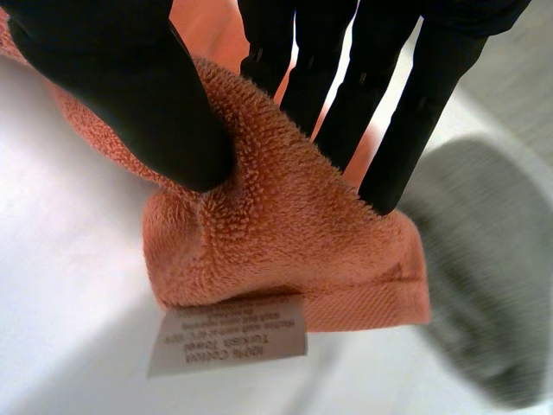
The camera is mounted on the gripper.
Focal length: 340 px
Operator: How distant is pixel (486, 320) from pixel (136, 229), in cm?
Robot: about 24.1 cm
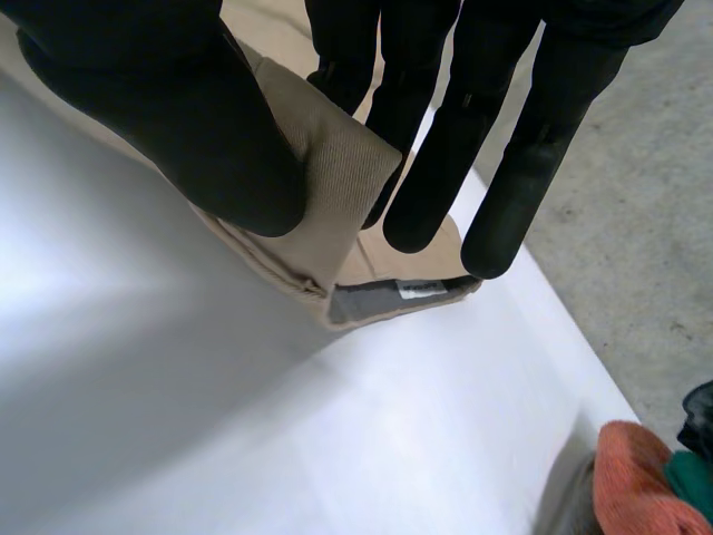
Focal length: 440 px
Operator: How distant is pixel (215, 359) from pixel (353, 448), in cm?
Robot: about 9.1 cm
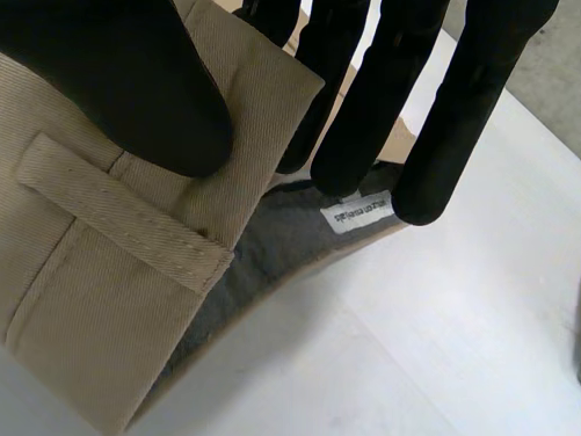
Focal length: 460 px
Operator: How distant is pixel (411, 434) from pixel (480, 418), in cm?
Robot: about 4.9 cm
